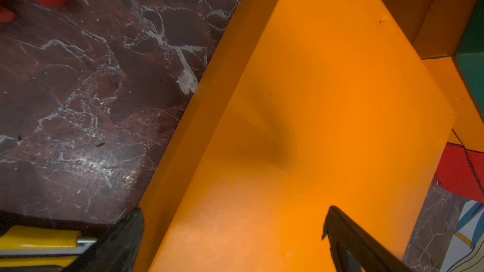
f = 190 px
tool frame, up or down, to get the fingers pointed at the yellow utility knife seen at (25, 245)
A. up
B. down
B
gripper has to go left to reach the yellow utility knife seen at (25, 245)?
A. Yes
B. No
A
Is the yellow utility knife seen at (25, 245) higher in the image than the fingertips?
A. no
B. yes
A
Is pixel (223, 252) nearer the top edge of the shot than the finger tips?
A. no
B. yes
A
